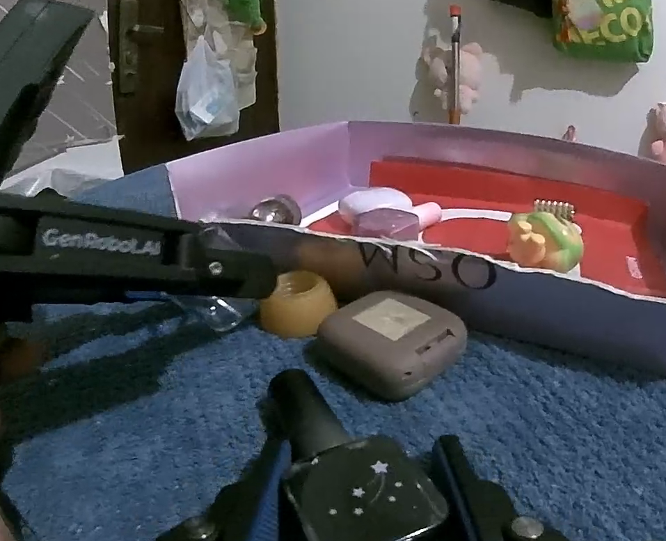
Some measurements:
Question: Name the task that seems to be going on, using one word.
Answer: Tidying

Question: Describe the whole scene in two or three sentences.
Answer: A shallow box with a red and pale purple interior sits on a blue textured cloth, holding several small items. A grey rounded case and a tan ring-shaped object lie in front of it, with black gripper parts in the foreground. Behind the box are a pale wall and a dark door with bags hanging near it.

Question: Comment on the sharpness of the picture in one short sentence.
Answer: The picture is somewhat soft and grainy, but the main objects are still recognizable.

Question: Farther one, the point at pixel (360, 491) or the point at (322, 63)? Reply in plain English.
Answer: In terms of distance to the camera, between the point at pixel (360, 491) and the point at (322, 63) the larger belongs to the point at (322, 63).

